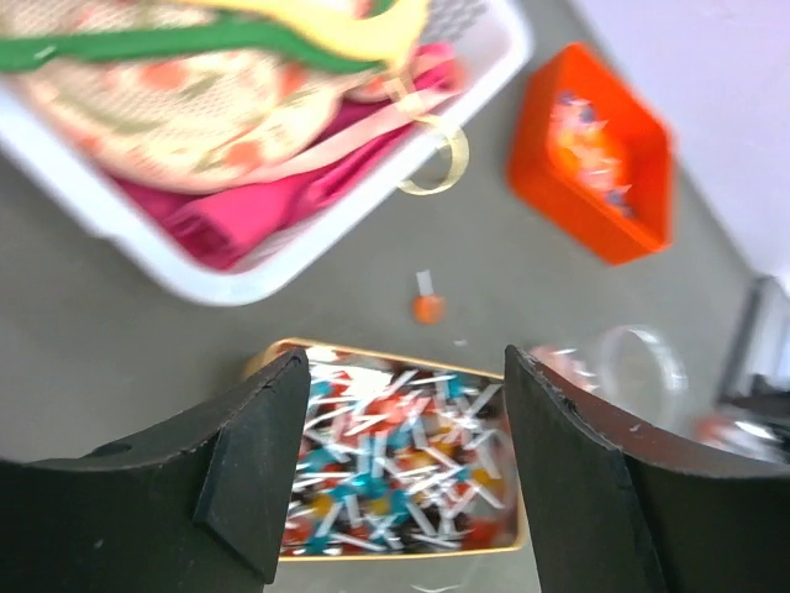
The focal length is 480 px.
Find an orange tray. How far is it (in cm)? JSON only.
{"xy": [621, 240], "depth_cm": 50.2}
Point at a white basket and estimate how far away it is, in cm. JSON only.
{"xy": [489, 33], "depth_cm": 39.0}
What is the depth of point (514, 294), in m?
0.452
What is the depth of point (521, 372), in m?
0.124
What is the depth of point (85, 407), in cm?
25.9
